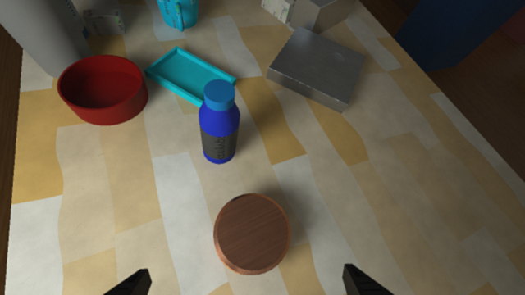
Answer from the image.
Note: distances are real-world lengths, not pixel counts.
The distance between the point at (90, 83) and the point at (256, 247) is 33 cm.
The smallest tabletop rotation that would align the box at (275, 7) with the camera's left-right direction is 45 deg.
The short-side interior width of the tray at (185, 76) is 7 cm.
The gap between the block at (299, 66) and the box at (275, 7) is 4 cm.
